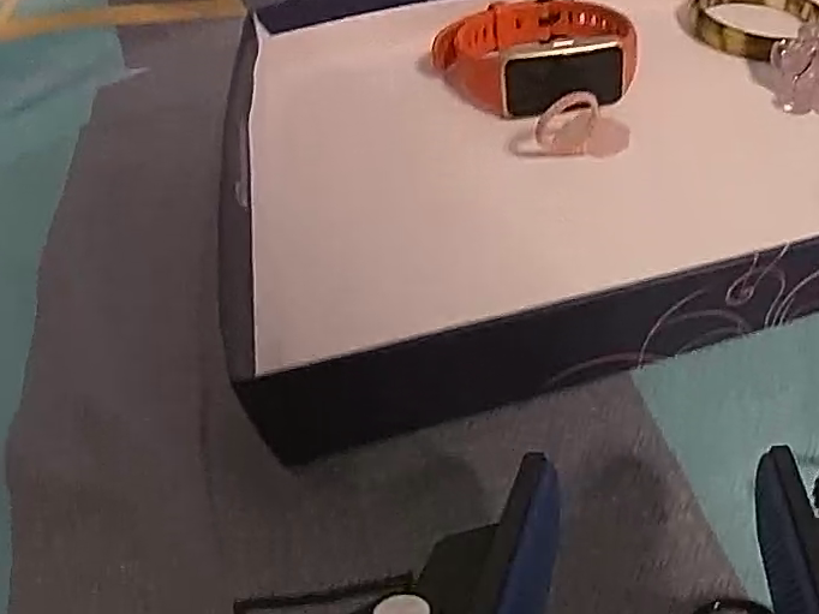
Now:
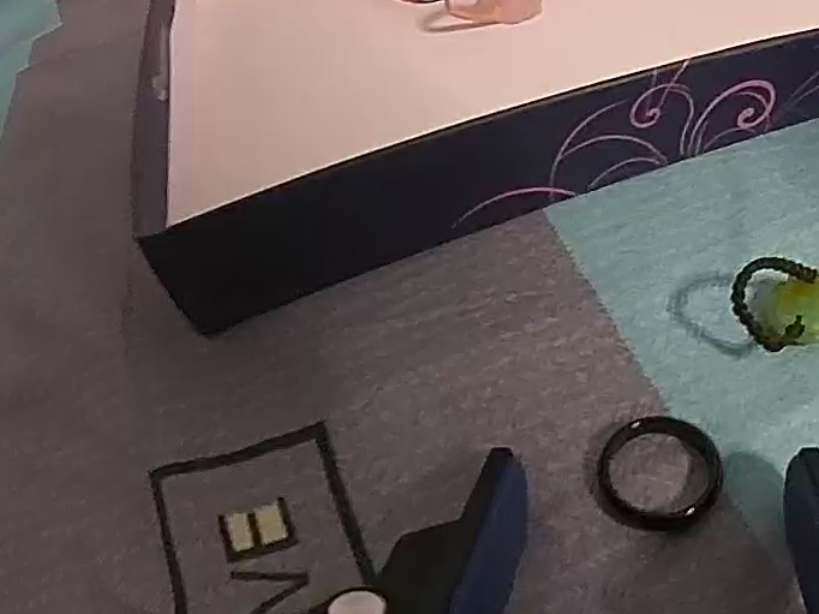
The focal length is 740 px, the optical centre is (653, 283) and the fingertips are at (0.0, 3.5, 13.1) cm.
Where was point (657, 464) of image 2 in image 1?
out of view
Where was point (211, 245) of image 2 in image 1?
[301, 390]
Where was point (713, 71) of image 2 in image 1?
[809, 256]
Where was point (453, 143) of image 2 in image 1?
[554, 318]
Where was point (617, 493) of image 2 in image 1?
out of view
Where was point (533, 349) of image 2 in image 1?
[618, 519]
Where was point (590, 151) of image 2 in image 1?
[683, 325]
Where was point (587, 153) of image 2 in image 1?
[680, 326]
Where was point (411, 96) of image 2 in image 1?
[500, 240]
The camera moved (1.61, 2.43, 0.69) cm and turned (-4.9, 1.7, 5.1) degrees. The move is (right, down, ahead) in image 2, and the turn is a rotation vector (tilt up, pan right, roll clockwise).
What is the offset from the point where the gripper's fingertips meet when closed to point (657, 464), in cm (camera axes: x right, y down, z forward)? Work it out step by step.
Match in image 1: out of view, so can't triangulate
Depth by eye: about 13.2 cm
Right of the camera = (x - centre x) * depth / focal length = (657 - 653) * 13.2 / 740 = 0.1 cm
Down from the camera = (y - centre y) * depth / focal length = (464 - 283) * 13.2 / 740 = 3.2 cm
From the fingertips = (right, down, depth) - fingertips = (0.1, 3.2, 13.2) - (0.0, 3.5, 13.1) = (0.1, -0.3, 0.1) cm
If I closed now, would that point be between the fingertips? yes
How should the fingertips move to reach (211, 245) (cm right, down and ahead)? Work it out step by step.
Match in image 1: (301, 390)
Lens distortion: too large to triangulate
Depth by eye: about 12.9 cm
Right of the camera: about -8.8 cm
Down from the camera: about -0.8 cm
From the fingertips = (right, down, depth) - fingertips = (-8.8, -0.8, 12.9) - (0.0, 3.5, 13.1) = (-8.8, -4.3, -0.2) cm
If I closed now, would that point be between the fingertips? no
